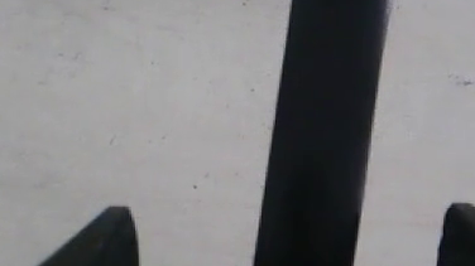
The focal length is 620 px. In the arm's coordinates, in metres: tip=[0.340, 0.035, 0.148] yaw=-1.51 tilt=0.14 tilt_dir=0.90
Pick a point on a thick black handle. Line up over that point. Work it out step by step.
Thick black handle: at (318, 185)
Spot straight below the gripper: (288, 247)
Offset right in the picture ≈ 0.006 m
Offset up in the picture ≈ 0.017 m
Picture right, in the arm's axes = (cos(yaw), sin(yaw)) = (cos(-1.51), sin(-1.51)) = (0.061, -0.998)
Picture up, in the arm's axes = (-sin(yaw), cos(yaw)) = (0.998, 0.061)
Move = offset right * picture right + offset up * picture up = 0.006 * (0.061, -0.998) + 0.017 * (0.998, 0.061) = (0.017, -0.005) m
New position = tip + move = (0.340, 0.035) + (0.017, -0.005) = (0.357, 0.030) m
Distance to move = sqrt(0.017^2 + (-0.005)^2) = 0.018 m
Lined up already (within 0.02 m)? 0.018 < 0.02, so yes
